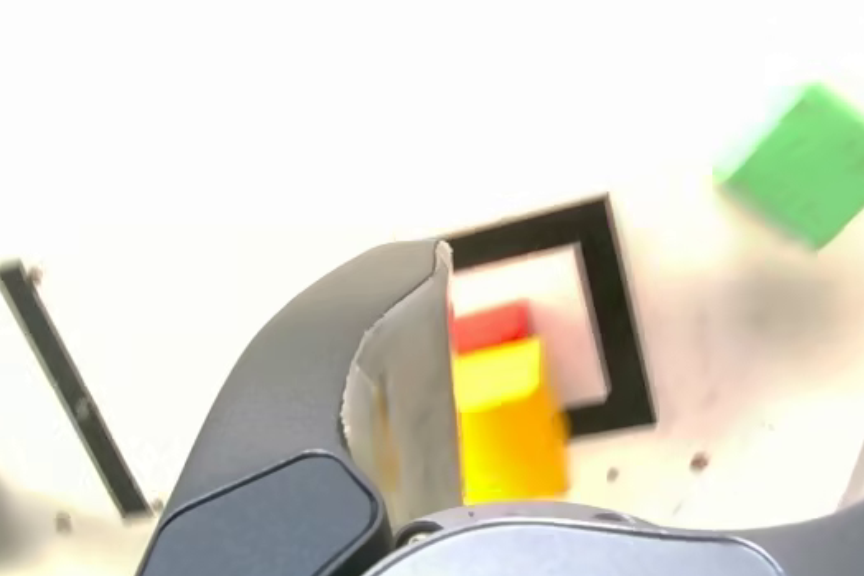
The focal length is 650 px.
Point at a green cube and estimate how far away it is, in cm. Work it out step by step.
Location: (823, 159)
Edges: (773, 126), (860, 210)
Size in the image = sqrt((860 - 773)**2 + (210 - 126)**2) = 121 px
True size ~ 3.9 cm
Depth = focal length * true size / size in the image = 650 * 3.9 / 121 = 21.0 cm
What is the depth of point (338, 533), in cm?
6.5
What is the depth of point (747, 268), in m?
0.254
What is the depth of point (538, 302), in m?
0.273
